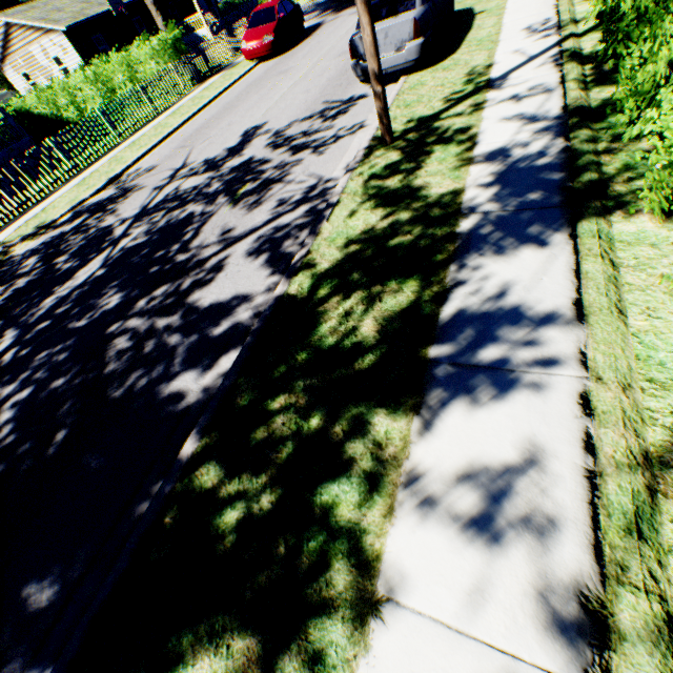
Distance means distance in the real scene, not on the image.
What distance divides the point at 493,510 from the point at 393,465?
71cm

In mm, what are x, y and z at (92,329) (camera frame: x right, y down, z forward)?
(-3897, -109, 5363)

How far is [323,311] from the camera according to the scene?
3848mm

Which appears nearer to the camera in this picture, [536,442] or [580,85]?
[536,442]

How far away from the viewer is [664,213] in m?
3.38

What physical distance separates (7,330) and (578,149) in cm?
966

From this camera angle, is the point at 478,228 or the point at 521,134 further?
the point at 521,134

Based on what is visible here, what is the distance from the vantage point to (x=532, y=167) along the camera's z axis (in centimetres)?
436

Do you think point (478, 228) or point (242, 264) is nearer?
point (478, 228)

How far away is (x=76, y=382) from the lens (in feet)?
15.1

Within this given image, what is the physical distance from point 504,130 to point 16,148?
913 inches

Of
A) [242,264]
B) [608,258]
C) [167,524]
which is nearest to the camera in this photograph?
[167,524]

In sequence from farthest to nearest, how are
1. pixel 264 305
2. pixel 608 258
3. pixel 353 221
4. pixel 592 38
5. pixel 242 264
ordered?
pixel 592 38 → pixel 242 264 → pixel 353 221 → pixel 264 305 → pixel 608 258

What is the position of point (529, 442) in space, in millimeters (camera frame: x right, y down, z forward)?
(1363, 747, 2377)

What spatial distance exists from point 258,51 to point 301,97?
8356mm

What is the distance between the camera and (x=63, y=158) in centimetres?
1250

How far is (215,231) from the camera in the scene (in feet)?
20.5

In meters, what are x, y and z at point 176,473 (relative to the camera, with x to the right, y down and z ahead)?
(-1.47, 1.26, 3.09)

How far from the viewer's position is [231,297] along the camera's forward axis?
4.78m

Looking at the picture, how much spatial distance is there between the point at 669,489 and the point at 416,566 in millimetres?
1621

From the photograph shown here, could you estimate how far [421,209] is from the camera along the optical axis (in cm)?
451

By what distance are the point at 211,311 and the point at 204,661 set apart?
3634 millimetres

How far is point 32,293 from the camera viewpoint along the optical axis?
698 cm
